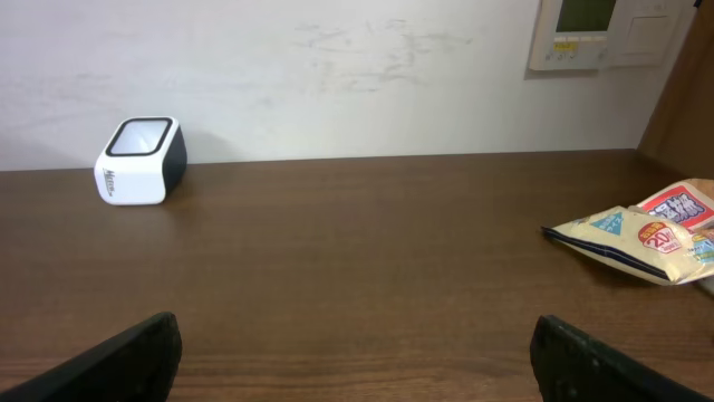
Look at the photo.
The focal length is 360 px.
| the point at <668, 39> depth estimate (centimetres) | 57 |
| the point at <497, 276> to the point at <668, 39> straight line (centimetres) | 53 |
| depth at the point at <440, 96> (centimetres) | 60 |
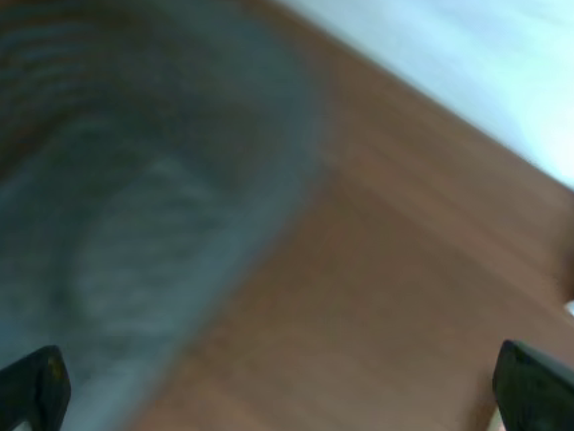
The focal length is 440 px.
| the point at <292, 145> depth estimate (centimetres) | 52 |
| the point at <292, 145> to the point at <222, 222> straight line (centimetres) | 13 |
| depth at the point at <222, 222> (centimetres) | 46 |
